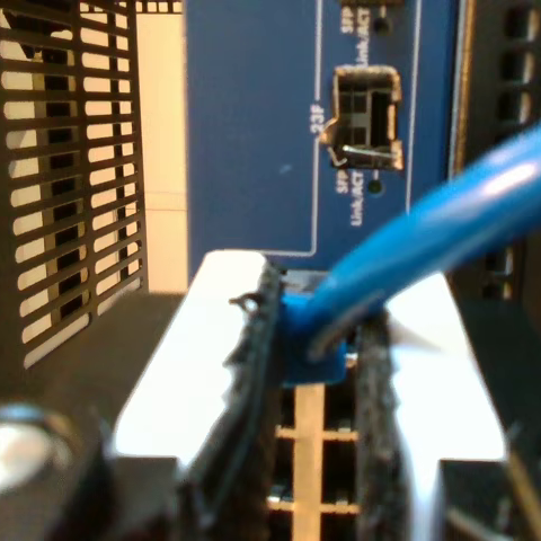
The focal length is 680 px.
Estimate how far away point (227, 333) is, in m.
0.083
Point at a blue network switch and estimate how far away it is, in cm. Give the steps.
Pixel: (321, 98)
Endpoints: (188, 136), (448, 136)
Span in pixels = 448 - 188 = 260 px
Actual span ≈ 4.2 cm
Depth = focal length × actual span / span in pixels = 680 × 4.2 / 260 = 11.0 cm
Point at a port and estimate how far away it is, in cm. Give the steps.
Pixel: (361, 140)
Endpoints: (361, 67), (361, 168)
Span in pixels = 168 - 67 = 101 px
Actual span ≈ 1.6 cm
Depth = focal length × actual span / span in pixels = 680 × 1.6 / 101 = 10.8 cm
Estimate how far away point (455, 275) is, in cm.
10.6
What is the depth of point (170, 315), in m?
0.087
